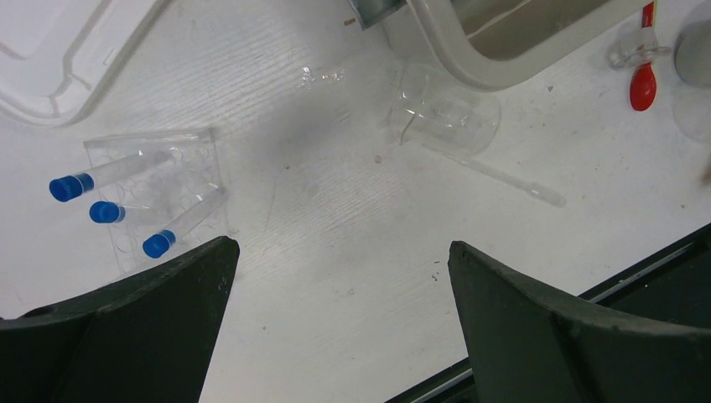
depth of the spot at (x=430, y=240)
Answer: That's 341 mm.
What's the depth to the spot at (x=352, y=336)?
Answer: Close to 357 mm.
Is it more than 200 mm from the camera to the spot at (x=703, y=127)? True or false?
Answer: True.
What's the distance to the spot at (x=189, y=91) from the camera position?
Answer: About 272 mm from the camera.
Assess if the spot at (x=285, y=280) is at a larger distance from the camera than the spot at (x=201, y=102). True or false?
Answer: True.
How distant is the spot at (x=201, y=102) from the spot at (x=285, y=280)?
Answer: Straight line: 164 mm.
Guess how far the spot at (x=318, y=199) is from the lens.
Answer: The spot at (x=318, y=199) sits about 312 mm away.
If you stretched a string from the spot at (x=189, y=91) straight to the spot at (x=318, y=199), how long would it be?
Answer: Roughly 129 mm in a straight line.
